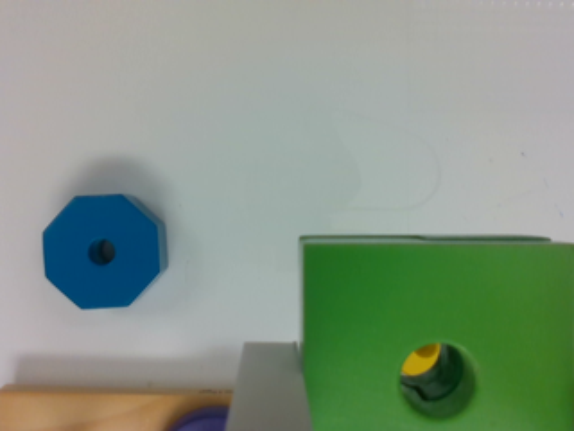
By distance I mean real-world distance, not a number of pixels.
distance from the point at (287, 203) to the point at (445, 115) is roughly 12.3cm
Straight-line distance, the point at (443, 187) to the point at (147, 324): 22.0cm.
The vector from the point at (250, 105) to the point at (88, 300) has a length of 16.3cm.
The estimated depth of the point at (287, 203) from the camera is 37.3cm.
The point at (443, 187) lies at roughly 37.6cm from the camera.
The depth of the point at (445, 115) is 37.6cm.
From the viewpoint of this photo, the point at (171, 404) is 35.0cm away.
